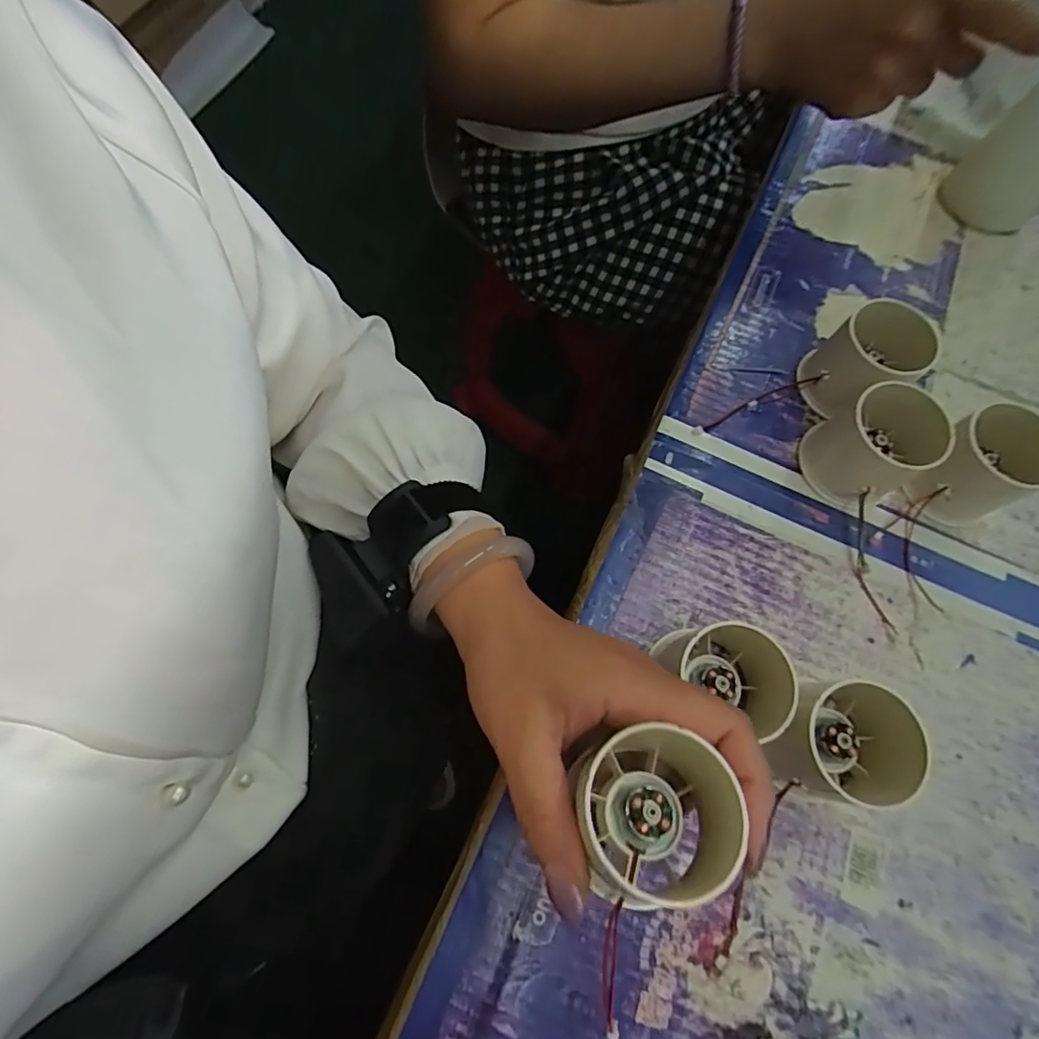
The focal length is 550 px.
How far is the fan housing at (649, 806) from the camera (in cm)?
19.1
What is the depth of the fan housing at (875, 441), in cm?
30.7
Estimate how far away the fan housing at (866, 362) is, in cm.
32.0
